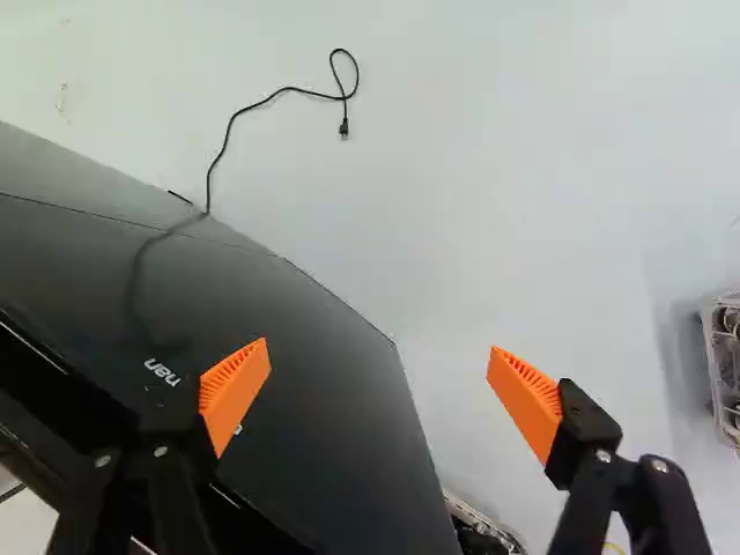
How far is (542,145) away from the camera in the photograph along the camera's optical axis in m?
0.935

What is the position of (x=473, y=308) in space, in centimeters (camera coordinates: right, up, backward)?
(31.8, -5.9, -95.4)

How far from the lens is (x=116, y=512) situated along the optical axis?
0.094m

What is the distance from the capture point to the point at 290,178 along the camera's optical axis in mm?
922

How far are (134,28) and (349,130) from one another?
816 mm

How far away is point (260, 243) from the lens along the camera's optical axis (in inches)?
36.55

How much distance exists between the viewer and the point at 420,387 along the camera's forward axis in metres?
0.948

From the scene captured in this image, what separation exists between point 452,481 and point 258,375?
105.7cm

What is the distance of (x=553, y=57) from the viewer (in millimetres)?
920

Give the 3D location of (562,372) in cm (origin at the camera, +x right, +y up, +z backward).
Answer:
(63.2, -28.5, -96.0)

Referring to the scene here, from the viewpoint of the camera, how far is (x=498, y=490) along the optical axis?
969mm

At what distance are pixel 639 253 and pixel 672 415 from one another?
1.993 ft

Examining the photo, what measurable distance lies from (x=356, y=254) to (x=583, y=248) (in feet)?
2.578

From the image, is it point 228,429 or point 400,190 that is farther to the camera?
point 400,190

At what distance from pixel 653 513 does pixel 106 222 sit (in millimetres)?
462

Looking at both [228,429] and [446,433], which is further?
[446,433]

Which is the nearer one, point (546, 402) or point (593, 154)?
point (546, 402)

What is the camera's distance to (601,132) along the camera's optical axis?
3.068 ft

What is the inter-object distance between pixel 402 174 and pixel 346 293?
44.6cm

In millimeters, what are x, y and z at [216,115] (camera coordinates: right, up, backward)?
(-546, 586, -906)

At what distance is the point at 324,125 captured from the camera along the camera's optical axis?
0.917 metres
